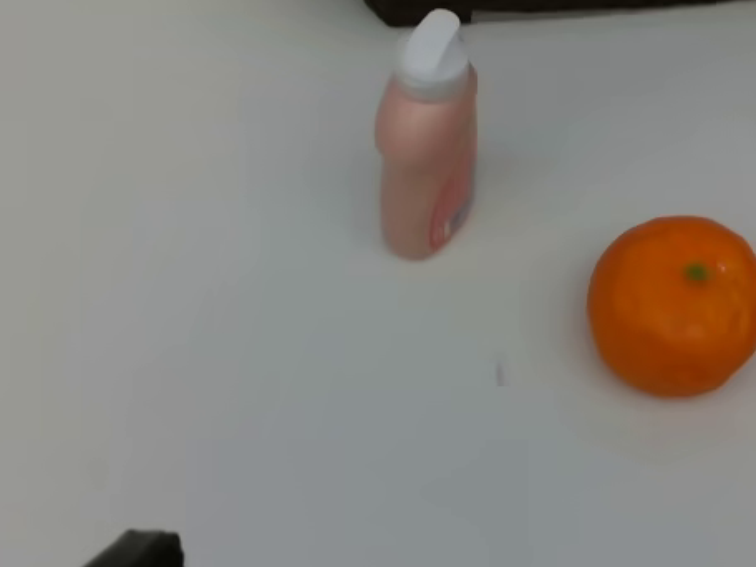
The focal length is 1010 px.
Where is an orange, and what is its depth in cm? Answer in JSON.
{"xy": [677, 294], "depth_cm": 38.6}
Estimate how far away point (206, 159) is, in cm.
47.0
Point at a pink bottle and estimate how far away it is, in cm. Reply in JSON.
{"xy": [426, 115], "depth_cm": 37.5}
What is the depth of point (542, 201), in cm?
46.6
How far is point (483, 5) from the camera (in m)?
0.500
